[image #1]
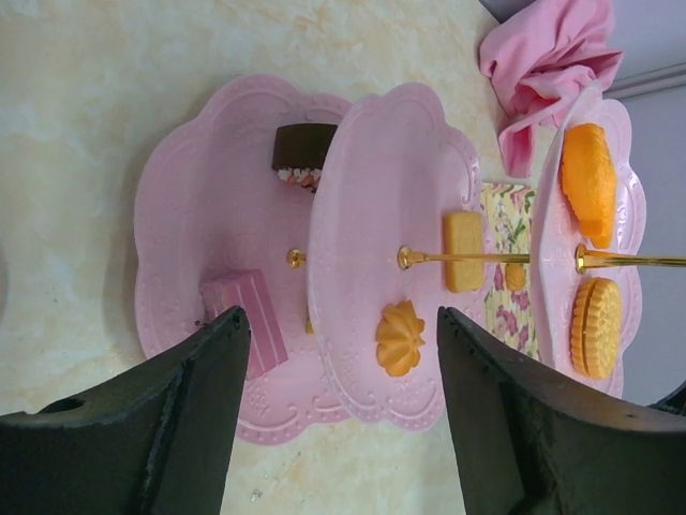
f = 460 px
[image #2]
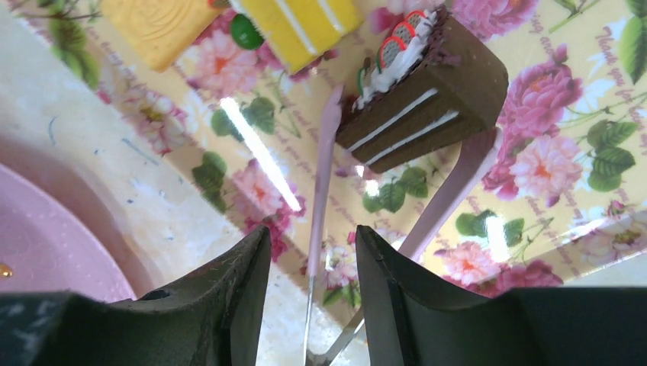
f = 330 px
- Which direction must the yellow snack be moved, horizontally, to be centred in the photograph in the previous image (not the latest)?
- Left
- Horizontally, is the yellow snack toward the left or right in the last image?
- Left
